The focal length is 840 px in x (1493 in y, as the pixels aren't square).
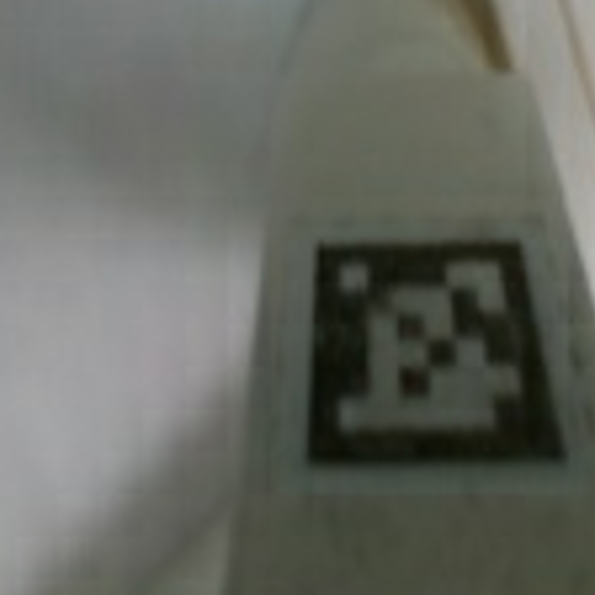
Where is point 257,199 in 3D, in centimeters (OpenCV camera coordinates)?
(-0.6, -0.9, 13.3)

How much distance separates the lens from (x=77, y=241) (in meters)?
0.14

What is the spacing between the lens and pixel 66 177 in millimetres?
133

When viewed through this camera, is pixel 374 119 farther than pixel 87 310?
No

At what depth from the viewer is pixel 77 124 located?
0.428ft

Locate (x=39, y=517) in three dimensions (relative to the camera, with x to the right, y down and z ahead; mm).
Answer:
(-44, 21, 149)

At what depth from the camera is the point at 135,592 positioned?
0.498 feet

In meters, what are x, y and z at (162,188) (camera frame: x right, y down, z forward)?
(-0.021, -0.010, 0.133)

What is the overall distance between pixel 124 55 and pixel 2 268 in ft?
0.09

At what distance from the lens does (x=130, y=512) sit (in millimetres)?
148

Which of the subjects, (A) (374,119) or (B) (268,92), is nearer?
(A) (374,119)

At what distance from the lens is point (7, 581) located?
15.2 centimetres

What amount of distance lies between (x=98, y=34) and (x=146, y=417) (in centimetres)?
3.7

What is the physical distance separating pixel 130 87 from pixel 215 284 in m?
0.02

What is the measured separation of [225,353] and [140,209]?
1.9 centimetres

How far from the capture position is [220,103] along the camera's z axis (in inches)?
5.09

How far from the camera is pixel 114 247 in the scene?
136mm

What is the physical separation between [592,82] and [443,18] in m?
0.02

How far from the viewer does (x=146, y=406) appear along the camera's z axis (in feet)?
0.47
